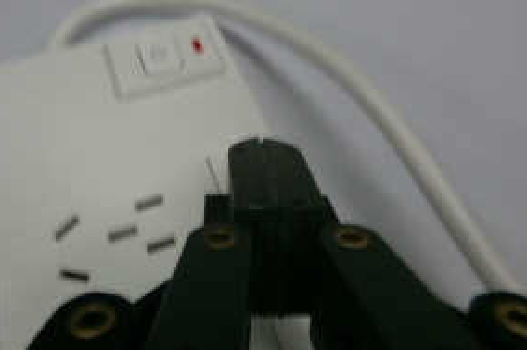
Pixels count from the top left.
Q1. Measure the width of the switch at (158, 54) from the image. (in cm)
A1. 1.3cm

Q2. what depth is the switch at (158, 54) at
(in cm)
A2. 13.9cm

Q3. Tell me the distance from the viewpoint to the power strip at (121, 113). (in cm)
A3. 12.8cm

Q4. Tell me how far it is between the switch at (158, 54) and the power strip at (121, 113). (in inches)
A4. 1.0in

